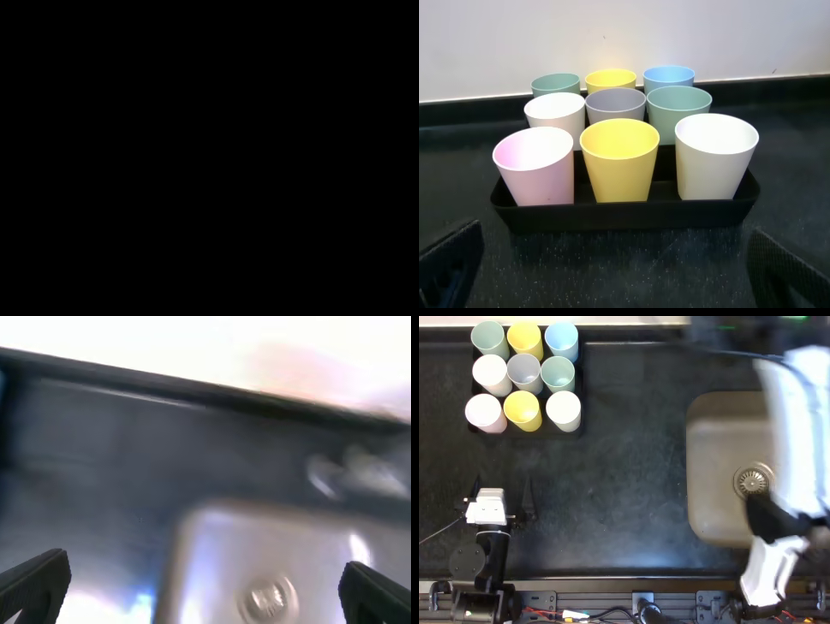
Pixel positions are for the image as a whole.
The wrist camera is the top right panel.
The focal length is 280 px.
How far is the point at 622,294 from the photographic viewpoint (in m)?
0.228

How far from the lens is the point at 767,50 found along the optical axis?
18.28 inches

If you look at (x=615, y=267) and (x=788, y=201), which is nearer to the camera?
(x=615, y=267)

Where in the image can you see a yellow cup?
(619, 158)

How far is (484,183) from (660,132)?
236 millimetres

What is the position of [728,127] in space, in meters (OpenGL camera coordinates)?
(0.098, 0.026, -0.273)

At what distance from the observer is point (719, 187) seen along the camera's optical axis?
0.842 feet

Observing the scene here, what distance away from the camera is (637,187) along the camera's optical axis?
10.37 inches

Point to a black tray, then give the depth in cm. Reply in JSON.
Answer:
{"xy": [623, 217], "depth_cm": 26.6}

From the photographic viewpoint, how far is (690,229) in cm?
28.5

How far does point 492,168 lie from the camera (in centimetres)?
37.9

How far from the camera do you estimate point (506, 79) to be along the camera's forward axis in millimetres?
461

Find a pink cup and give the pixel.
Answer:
(534, 167)

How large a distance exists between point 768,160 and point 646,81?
194mm

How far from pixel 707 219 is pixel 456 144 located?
39.9 centimetres

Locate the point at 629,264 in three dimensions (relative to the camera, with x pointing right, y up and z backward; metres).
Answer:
(0.004, -0.100, -0.250)

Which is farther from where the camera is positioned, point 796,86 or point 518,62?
point 796,86

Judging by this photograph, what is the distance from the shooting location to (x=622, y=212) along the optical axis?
262mm

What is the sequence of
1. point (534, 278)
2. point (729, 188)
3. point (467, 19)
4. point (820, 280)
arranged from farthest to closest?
point (467, 19) → point (729, 188) → point (534, 278) → point (820, 280)

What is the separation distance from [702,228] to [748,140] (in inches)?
3.79
